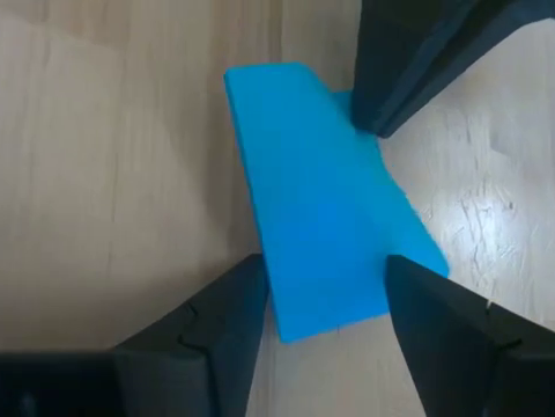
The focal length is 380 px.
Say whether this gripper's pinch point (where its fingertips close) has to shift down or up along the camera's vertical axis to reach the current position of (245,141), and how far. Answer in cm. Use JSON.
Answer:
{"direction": "up", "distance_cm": 3.7}

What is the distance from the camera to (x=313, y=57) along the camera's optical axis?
0.422 ft

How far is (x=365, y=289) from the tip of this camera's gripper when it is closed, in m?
0.01

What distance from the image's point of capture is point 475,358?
6.2cm

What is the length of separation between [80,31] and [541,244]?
25.9 centimetres

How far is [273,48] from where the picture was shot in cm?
11.9

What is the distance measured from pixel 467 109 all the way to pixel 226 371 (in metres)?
0.18

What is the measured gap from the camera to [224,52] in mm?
110

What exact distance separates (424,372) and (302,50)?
0.338 feet

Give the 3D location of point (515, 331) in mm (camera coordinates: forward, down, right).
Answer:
(59, 20, 39)

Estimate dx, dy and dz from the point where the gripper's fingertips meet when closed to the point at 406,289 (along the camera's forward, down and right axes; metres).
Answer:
(-0.019, 0.001, 0.014)

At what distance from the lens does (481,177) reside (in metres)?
0.19

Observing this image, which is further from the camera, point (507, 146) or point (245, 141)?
point (507, 146)

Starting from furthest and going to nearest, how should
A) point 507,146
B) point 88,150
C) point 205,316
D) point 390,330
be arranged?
1. point 507,146
2. point 390,330
3. point 88,150
4. point 205,316

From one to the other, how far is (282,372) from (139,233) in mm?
58

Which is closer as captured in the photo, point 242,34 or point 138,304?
point 138,304

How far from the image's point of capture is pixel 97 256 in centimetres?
8.7

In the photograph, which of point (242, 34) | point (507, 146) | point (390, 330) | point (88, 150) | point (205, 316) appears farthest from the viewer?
point (507, 146)

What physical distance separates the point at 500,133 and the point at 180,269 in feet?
0.64

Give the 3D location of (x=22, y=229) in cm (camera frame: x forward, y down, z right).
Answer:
(8.0, 0.4, -5.2)

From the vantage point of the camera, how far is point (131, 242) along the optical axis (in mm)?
92

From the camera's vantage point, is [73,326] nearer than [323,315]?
Yes

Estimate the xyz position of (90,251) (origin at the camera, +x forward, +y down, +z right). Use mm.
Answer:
(87, 10, -42)

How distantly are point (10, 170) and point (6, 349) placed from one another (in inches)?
1.40

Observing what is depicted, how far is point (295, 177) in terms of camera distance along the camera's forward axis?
0.11 m

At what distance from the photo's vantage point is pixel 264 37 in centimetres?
11.8

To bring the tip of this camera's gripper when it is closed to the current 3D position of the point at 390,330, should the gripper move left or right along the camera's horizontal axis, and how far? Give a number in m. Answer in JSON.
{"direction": "right", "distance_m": 0.026}
